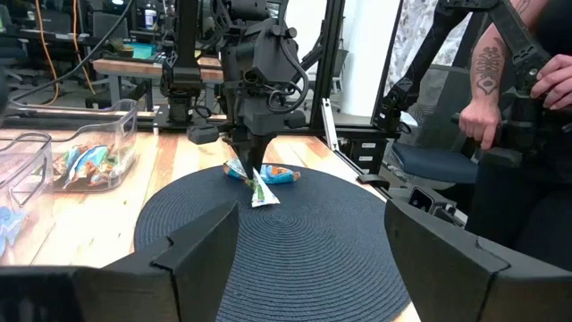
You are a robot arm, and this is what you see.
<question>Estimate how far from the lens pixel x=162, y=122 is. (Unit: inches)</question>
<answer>27.7</answer>
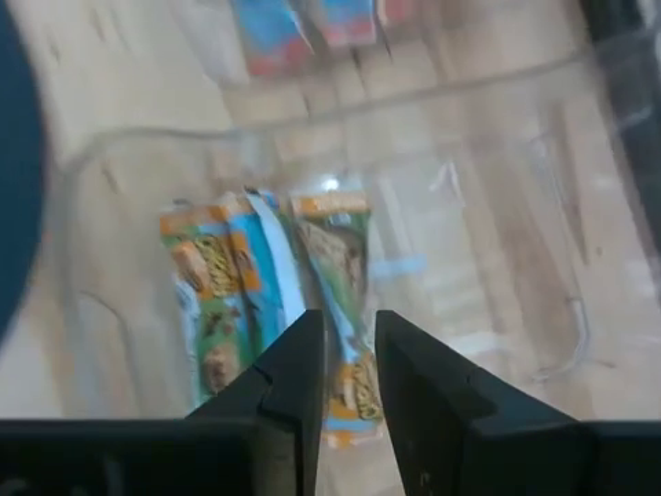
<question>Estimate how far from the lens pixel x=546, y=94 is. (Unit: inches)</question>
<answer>11.2</answer>
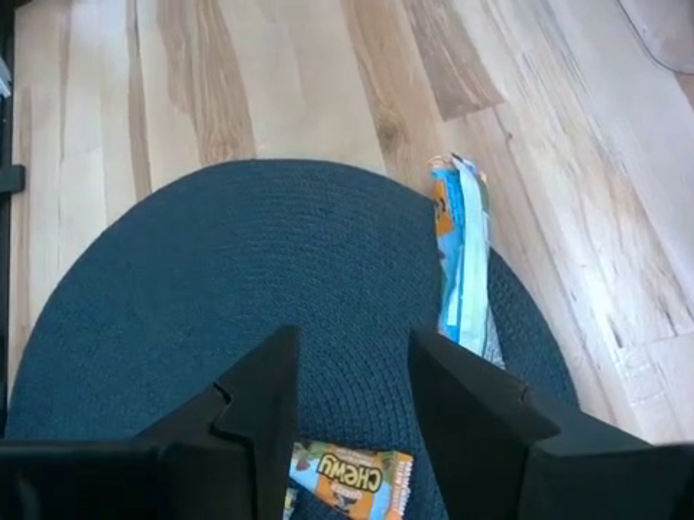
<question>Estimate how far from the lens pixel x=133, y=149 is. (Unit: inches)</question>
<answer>14.6</answer>
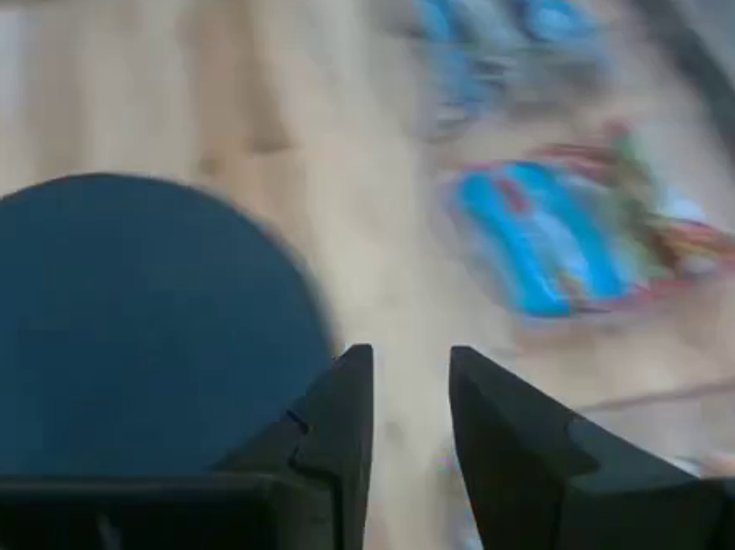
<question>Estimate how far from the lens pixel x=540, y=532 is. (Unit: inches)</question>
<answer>2.6</answer>
